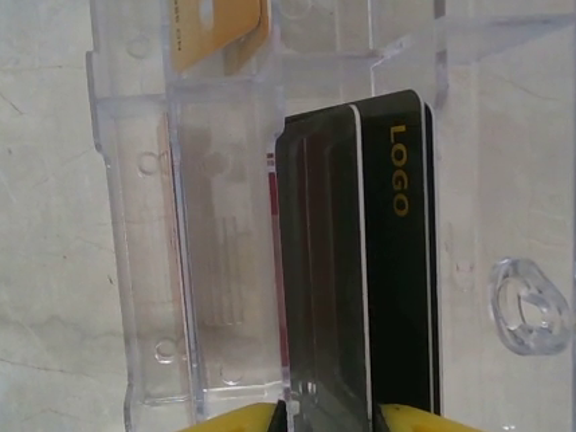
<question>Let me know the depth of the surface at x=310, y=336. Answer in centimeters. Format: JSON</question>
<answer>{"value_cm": 9.7}</answer>
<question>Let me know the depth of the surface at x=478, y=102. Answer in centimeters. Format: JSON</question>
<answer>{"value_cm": 17.3}</answer>
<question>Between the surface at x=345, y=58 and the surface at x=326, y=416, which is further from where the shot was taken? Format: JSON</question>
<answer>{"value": "surface at x=345, y=58"}</answer>
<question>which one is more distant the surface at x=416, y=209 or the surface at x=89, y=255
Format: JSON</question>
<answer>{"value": "surface at x=89, y=255"}</answer>
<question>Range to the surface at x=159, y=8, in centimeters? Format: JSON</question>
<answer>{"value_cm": 17.1}</answer>
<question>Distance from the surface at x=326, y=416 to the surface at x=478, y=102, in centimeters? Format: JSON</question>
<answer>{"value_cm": 12.3}</answer>
